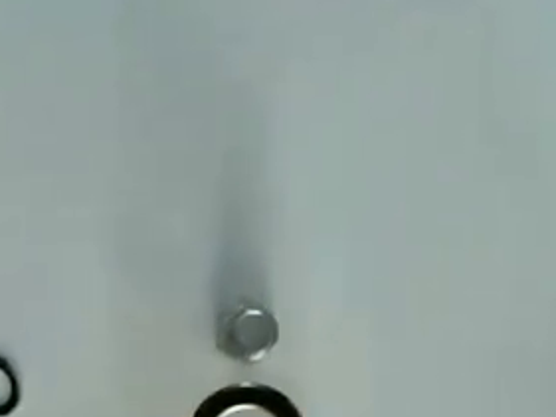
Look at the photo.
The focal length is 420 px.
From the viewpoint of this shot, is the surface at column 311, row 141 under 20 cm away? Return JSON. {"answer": false}
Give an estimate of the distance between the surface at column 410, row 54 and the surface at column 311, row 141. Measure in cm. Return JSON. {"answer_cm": 10.8}
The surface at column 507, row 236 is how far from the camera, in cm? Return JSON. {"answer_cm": 24.5}
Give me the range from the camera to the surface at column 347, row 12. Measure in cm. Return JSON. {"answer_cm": 27.8}
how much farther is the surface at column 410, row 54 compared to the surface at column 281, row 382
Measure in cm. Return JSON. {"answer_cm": 7.3}
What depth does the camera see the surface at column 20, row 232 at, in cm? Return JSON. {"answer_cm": 20.5}
